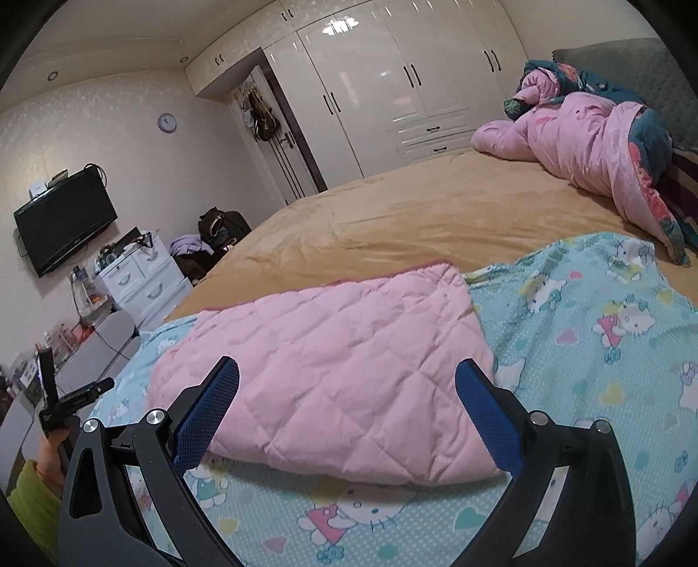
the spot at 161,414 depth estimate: 6.3 cm
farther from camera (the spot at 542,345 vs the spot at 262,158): the spot at 262,158
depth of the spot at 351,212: 104.5 cm
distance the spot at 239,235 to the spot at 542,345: 233.8 cm
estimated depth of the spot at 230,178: 266.9 cm
